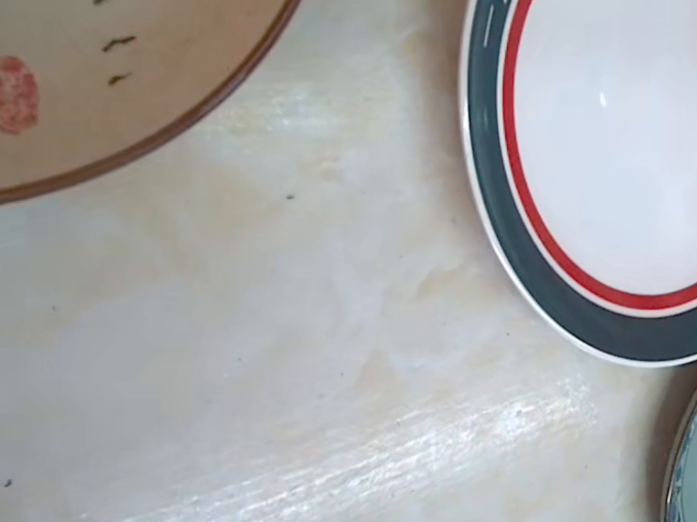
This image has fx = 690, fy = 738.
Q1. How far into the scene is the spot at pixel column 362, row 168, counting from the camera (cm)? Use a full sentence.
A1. As far as I can tell, the spot at pixel column 362, row 168 is 22.0 centimeters from the camera.

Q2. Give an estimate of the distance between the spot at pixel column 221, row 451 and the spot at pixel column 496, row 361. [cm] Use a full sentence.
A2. The vector from the spot at pixel column 221, row 451 to the spot at pixel column 496, row 361 has a length of 9.1 centimeters.

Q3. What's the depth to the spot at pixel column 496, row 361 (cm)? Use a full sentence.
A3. Along the camera's viewing axis, the spot at pixel column 496, row 361 is 24.2 centimeters out.

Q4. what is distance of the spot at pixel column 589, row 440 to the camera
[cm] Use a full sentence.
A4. The estimated depth of the spot at pixel column 589, row 440 from the camera is 25.8 centimeters.

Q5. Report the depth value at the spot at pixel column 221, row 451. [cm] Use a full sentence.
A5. From where the picture was taken, the spot at pixel column 221, row 451 is about 22.1 centimeters away.

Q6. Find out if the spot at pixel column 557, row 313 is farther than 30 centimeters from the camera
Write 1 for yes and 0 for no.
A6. 0

